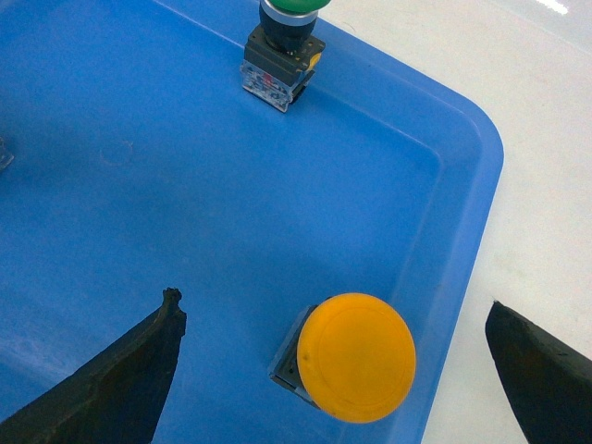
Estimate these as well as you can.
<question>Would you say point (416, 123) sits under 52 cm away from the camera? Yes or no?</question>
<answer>Yes.</answer>
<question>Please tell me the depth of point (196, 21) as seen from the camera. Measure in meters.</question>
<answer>Approximately 0.239 m.</answer>
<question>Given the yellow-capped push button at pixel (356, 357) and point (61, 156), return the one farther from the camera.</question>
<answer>Point (61, 156).</answer>
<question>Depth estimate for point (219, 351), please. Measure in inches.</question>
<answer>Approximately 6.9 in.</answer>
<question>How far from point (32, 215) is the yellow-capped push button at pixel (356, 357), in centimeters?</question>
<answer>Approximately 16.9 cm.</answer>
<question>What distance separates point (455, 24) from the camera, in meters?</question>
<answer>Approximately 0.296 m.</answer>
